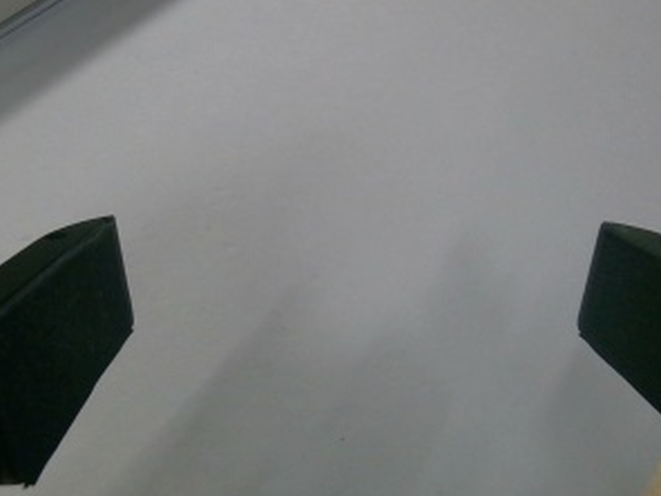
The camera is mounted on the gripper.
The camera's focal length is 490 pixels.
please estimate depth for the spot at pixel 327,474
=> 4.6 inches
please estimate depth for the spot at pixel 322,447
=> 4.7 inches
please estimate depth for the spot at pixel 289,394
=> 4.9 inches
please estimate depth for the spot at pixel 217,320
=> 5.3 inches
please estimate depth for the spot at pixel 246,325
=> 5.3 inches
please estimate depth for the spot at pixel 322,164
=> 6.3 inches
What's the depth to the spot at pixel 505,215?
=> 5.9 inches
